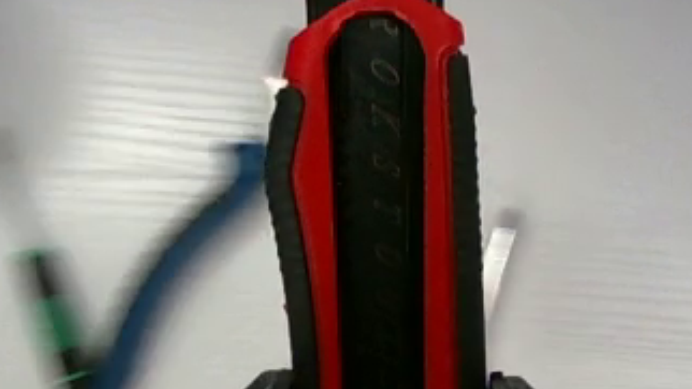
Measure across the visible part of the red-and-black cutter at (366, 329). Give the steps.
Actual size: about 2.9 cm
Edge pixels: (291, 331), (482, 328)
Size in the image = sqrt((482 - 291)^2 + (331 - 328)^2) = 191 px
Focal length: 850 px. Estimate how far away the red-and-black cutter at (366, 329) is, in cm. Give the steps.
Depth = focal length * actual size / size in the image = 850 * 2.9 / 191 = 12.9 cm
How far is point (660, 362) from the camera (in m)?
0.289
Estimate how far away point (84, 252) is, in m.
0.309
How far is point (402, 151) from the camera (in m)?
0.123
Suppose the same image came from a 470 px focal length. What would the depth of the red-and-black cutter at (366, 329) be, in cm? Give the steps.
Depth = focal length * actual size / size in the image = 470 * 2.9 / 191 = 7.1 cm
